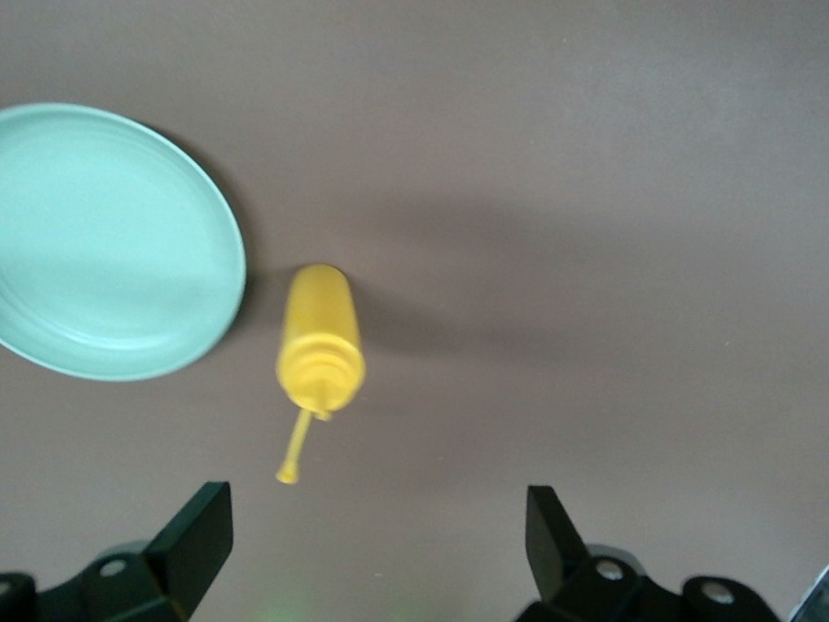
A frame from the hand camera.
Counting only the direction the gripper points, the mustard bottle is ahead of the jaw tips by 11.7 centimetres.
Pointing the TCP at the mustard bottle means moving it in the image up.
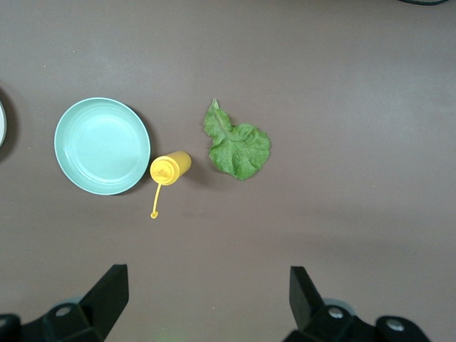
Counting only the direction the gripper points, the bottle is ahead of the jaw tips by 27.3 centimetres.
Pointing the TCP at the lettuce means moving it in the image up.
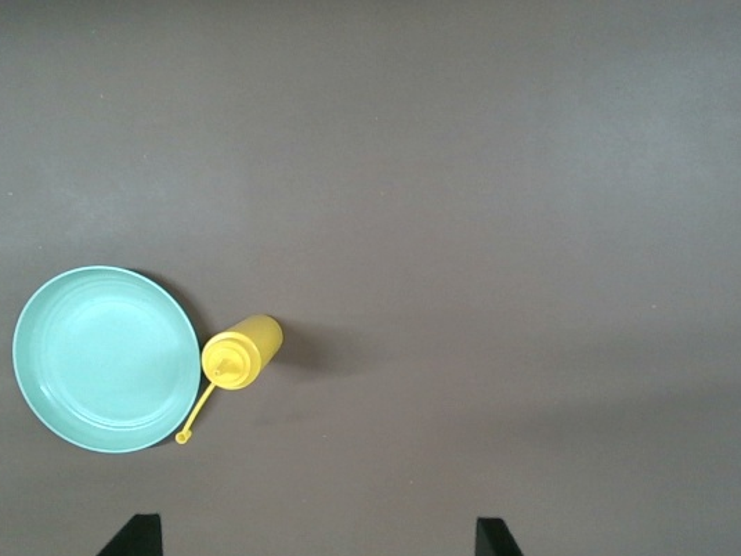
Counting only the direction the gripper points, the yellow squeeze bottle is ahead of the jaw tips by 26.7 centimetres.
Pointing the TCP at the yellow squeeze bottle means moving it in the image up.
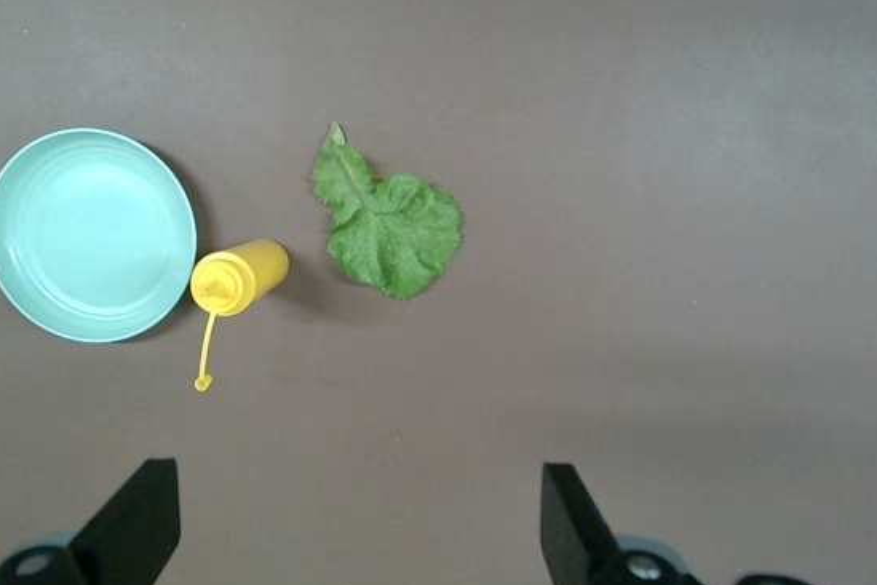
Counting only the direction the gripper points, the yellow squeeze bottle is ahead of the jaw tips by 28.1 centimetres.
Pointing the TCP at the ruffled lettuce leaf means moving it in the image up.
